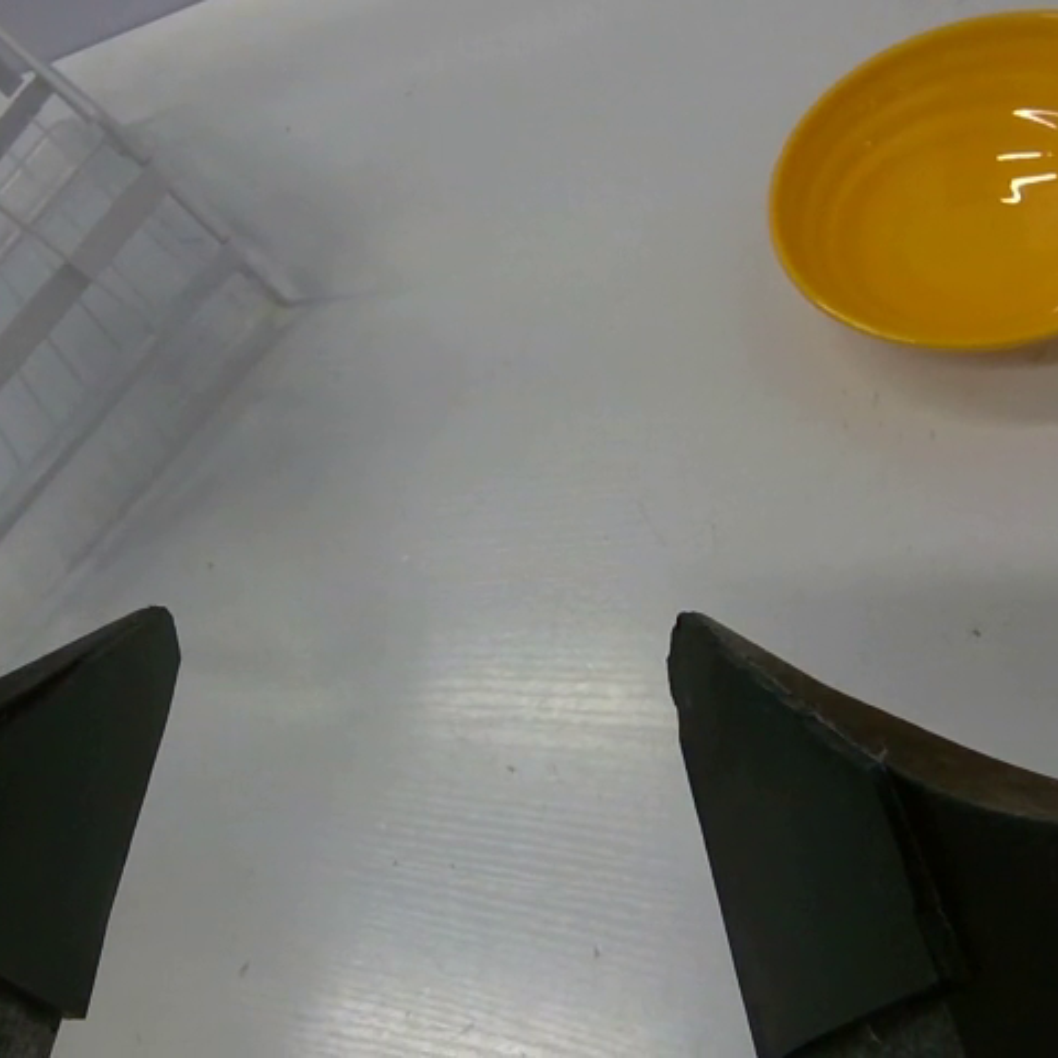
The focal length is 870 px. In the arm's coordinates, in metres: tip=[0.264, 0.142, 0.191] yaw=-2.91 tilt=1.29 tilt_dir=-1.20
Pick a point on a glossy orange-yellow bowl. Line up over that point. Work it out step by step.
Glossy orange-yellow bowl: pixel (955, 186)
Going straight down, the gripper lands at: (675, 757)
Offset right in the image: about 0.123 m
Offset up in the image: about 0.192 m
Image right, in the arm's axes = (cos(yaw), sin(yaw)) = (cos(-2.91), sin(-2.91)) = (-0.973, -0.230)
Image up, in the arm's axes = (-sin(yaw), cos(yaw)) = (0.230, -0.973)
Move = offset right * image right + offset up * image up = 0.123 * (-0.973, -0.230) + 0.192 * (0.230, -0.973) = (-0.076, -0.215) m
New position = tip + move = (0.264, 0.142) + (-0.076, -0.215) = (0.188, -0.073) m
Length of the move = sqrt((-0.076)^2 + (-0.215)^2) = 0.228 m
Lined up to begin with (within 0.02 m)? 0.228 >= 0.02, so no
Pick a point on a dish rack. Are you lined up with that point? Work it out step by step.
Dish rack: pixel (49, 298)
Going straight down, the gripper lands at: (675, 757)
Offset right in the image: about -0.226 m
Offset up in the image: about 0.192 m
Image right, in the arm's axes = (cos(yaw), sin(yaw)) = (cos(-2.91), sin(-2.91)) = (-0.973, -0.230)
Image up, in the arm's axes = (-sin(yaw), cos(yaw)) = (0.230, -0.973)
Move = offset right * image right + offset up * image up = -0.226 * (-0.973, -0.230) + 0.192 * (0.230, -0.973) = (0.264, -0.135) m
New position = tip + move = (0.264, 0.142) + (0.264, -0.135) = (0.528, 0.007) m
Length of the move = sqrt(0.264^2 + (-0.135)^2) = 0.297 m
Lined up (within 0.02 m)? 0.297 >= 0.02, so no
